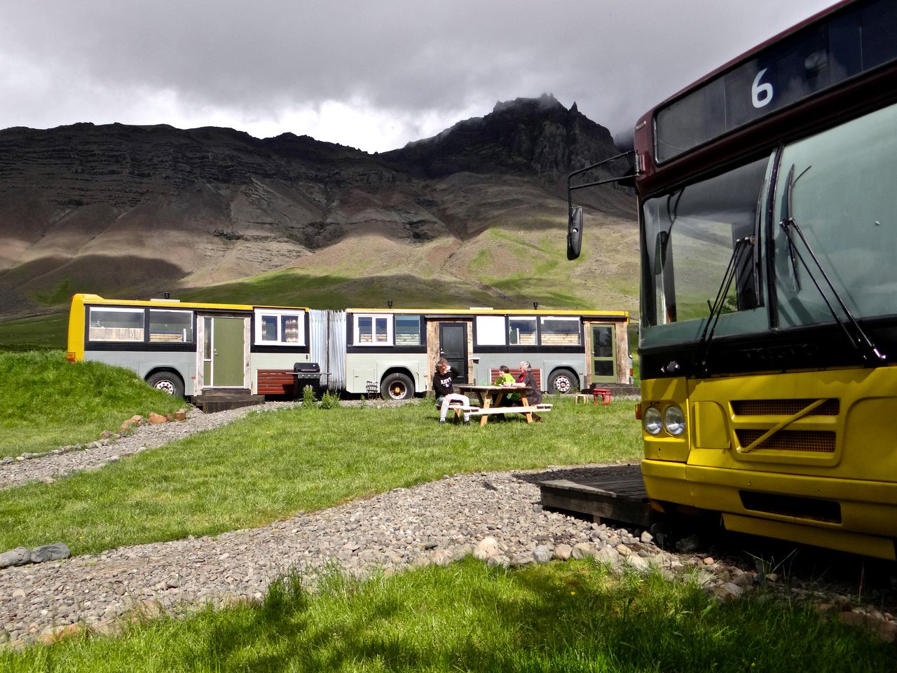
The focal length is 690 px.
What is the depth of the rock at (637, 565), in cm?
461.9
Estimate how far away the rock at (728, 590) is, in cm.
401.2
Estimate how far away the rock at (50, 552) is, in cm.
597.3
